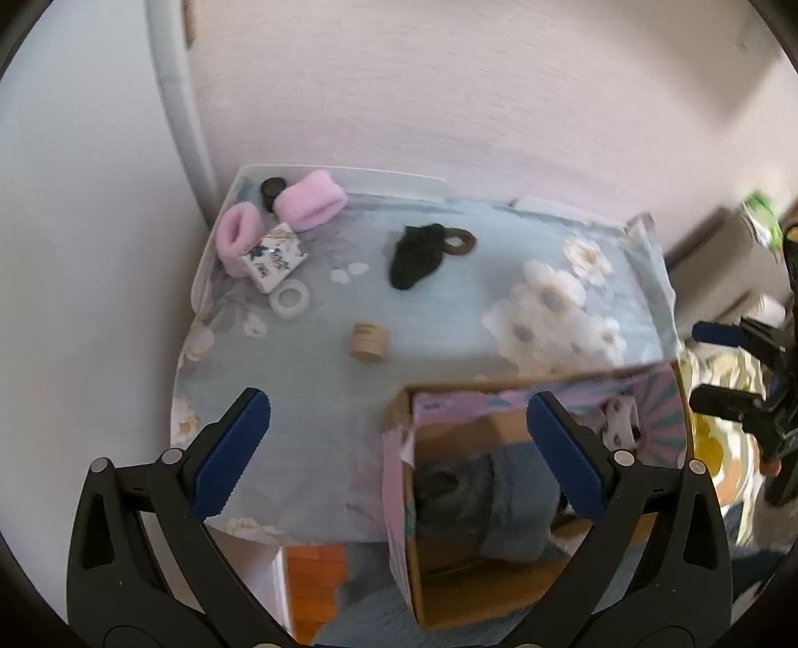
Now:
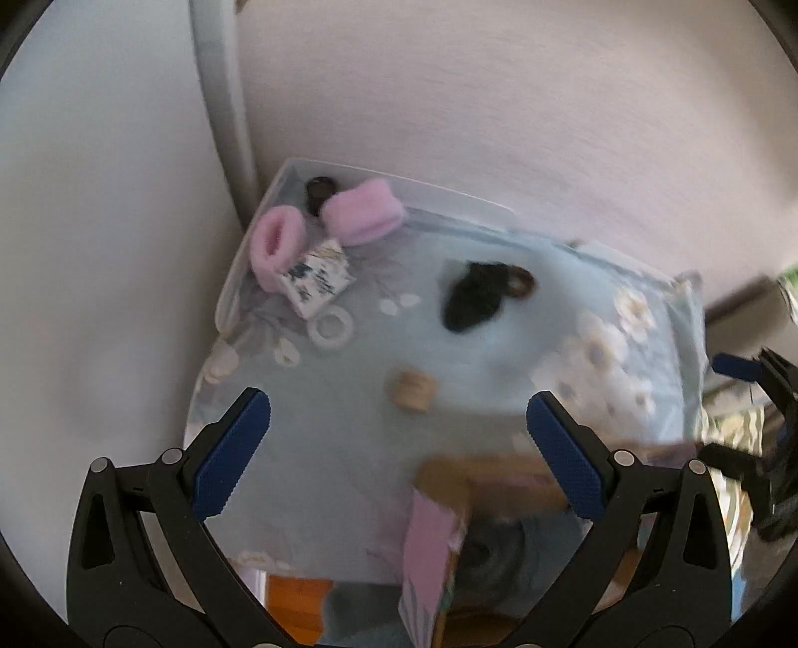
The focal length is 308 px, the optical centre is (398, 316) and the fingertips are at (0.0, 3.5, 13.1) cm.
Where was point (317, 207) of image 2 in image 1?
[271, 204]
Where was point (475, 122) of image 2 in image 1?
[392, 107]
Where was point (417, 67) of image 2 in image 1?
[335, 71]
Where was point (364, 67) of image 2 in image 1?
[293, 79]
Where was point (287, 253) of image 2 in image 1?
[246, 239]
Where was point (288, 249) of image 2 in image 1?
[247, 236]
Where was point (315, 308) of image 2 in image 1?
[275, 282]
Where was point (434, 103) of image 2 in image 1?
[355, 98]
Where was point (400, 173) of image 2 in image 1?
[338, 164]
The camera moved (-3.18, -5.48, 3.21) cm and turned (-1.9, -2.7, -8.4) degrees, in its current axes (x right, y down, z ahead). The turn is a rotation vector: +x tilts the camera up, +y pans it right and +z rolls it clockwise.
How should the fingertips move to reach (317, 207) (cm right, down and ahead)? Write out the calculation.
Same point in image 1: (271, 204)
Lens distortion: too large to triangulate
Depth: about 32.0 cm
Right of the camera: about -9.0 cm
Down from the camera: about -12.2 cm
From the fingertips = (right, down, depth) - fingertips = (-9.0, -12.2, 32.0) - (0.0, 3.5, 13.1) = (-9.0, -15.7, 18.9) cm
If I closed now, would that point be between the fingertips? no
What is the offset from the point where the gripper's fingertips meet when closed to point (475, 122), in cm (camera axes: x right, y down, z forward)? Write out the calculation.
Same point in image 1: (392, 107)
Lens distortion: too large to triangulate
Depth: about 24.5 cm
Right of the camera: about 7.4 cm
Down from the camera: about -18.6 cm
From the fingertips = (right, down, depth) - fingertips = (7.4, -18.6, 24.5) - (0.0, 3.5, 13.1) = (7.4, -22.1, 11.4) cm
If I closed now, would that point be between the fingertips? no
